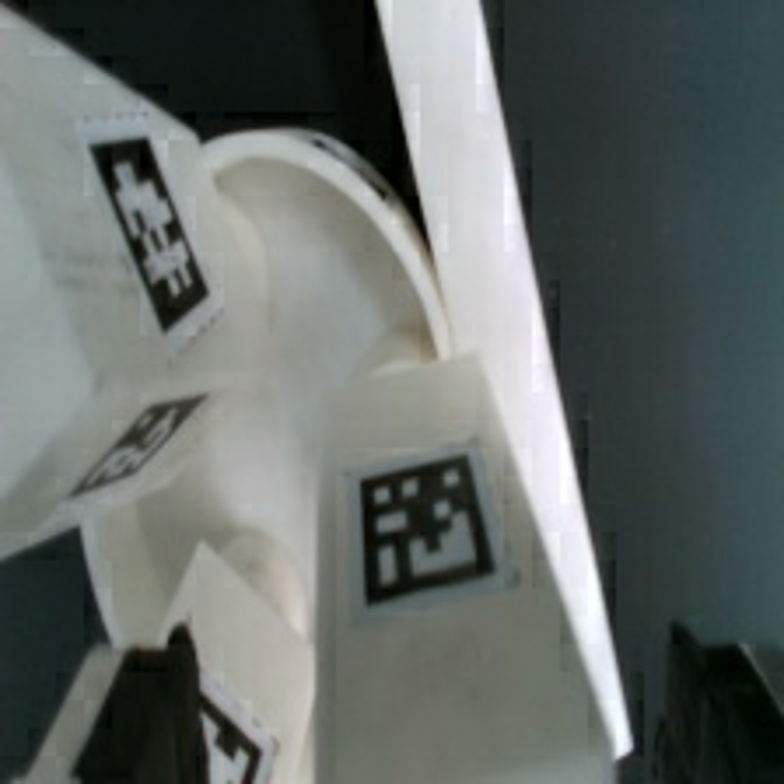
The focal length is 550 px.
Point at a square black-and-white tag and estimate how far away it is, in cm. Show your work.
Pixel: (425, 526)
Endpoints: (353, 543), (494, 515)
Apparent span = sqrt((494 - 353)^2 + (543 - 515)^2) = 144 px
True span ≈ 2.3 cm
Distance from the camera = focal length * true span / apparent span = 550 * 2.3 / 144 = 8.8 cm
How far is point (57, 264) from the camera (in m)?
0.071
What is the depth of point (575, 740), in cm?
6.5
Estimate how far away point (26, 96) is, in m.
0.075
